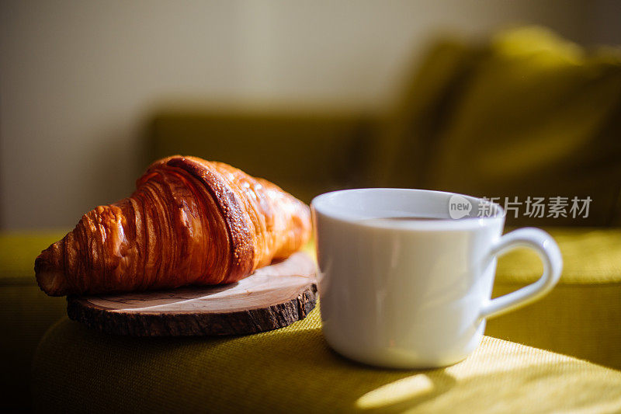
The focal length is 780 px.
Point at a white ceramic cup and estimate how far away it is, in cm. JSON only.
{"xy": [416, 274], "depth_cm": 33.9}
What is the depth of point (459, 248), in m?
0.338
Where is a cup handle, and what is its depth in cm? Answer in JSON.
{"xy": [535, 287], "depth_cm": 34.1}
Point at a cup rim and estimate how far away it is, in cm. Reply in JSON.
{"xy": [405, 226], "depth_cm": 33.4}
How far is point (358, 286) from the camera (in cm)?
34.8
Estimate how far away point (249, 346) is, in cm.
38.7
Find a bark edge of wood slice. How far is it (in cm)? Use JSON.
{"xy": [206, 305], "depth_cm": 39.8}
